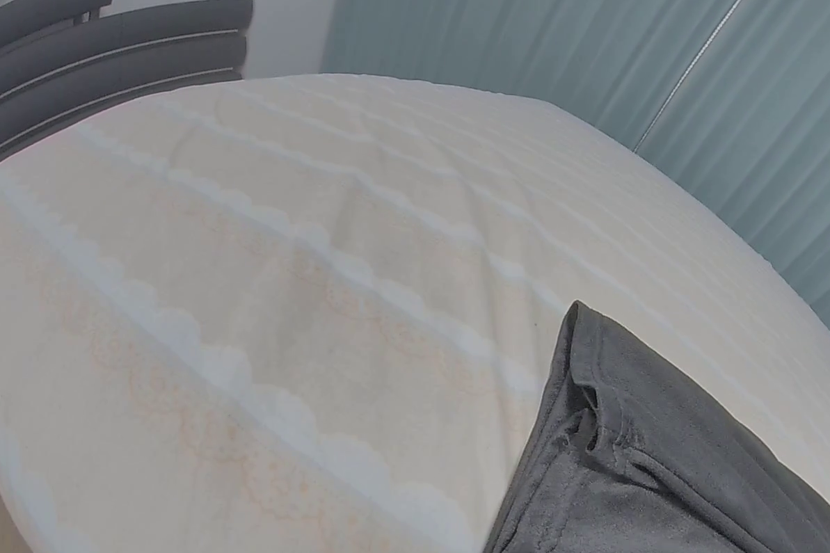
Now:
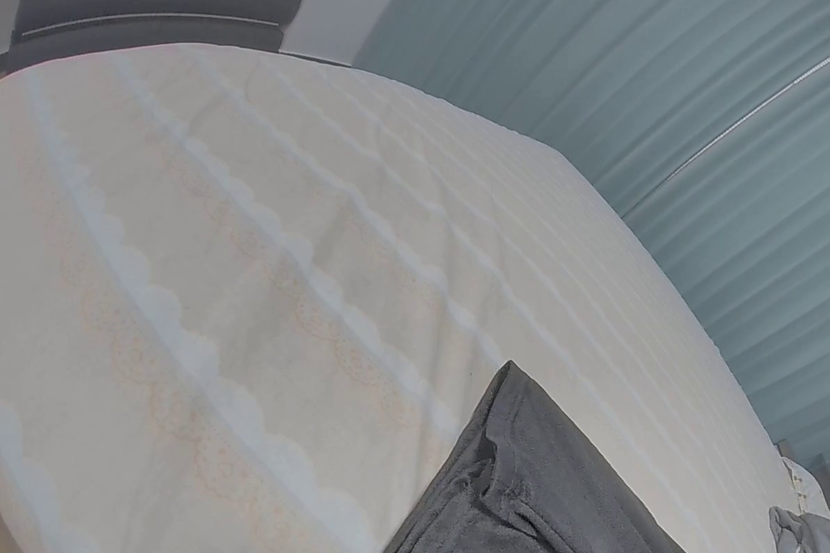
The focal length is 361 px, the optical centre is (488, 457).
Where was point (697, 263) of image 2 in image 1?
[723, 179]
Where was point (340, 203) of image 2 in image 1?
[345, 187]
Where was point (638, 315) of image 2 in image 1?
[683, 240]
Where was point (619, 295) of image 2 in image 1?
[659, 223]
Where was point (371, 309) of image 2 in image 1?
[408, 278]
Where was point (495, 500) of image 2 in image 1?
[607, 452]
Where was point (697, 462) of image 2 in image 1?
[787, 381]
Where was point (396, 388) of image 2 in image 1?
[458, 354]
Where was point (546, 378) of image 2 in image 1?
[617, 314]
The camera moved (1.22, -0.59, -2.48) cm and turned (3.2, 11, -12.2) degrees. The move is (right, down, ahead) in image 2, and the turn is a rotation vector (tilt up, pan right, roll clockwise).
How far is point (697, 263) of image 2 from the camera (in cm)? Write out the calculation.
Match in image 1: (723, 179)
Lens distortion: too large to triangulate
Depth by eye ≈ 126.5 cm
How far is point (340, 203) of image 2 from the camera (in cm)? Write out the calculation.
Match in image 1: (345, 187)
Lens distortion: too large to triangulate
Depth by eye ≈ 19.5 cm
